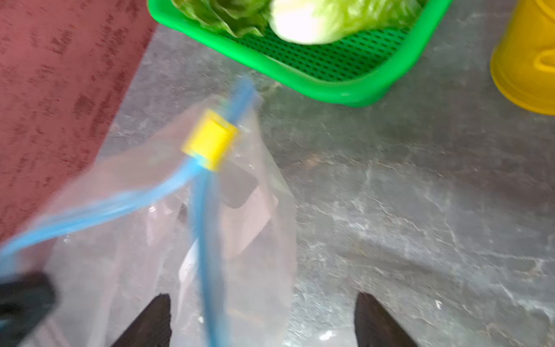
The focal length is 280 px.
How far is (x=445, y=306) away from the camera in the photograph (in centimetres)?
24.5

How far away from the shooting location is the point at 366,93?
213 mm

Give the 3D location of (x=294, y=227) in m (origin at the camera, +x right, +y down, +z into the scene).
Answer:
(0.017, 0.053, 0.308)

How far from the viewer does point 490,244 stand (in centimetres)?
24.2

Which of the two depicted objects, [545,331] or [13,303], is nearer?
[13,303]

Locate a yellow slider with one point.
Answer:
(212, 143)

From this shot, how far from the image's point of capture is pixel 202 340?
12.72 inches

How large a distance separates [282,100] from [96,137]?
406 millimetres

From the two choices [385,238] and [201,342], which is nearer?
[385,238]

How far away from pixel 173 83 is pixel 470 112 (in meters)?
0.407

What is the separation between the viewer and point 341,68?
324 mm

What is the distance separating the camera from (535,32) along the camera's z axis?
189mm

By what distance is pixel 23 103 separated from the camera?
1.344ft

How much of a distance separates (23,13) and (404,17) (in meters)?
0.516

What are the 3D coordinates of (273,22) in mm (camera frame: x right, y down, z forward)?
(-5, -169, 321)

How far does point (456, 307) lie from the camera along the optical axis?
243 millimetres

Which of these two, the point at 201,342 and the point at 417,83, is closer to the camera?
the point at 417,83

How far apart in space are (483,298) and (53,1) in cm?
64.3
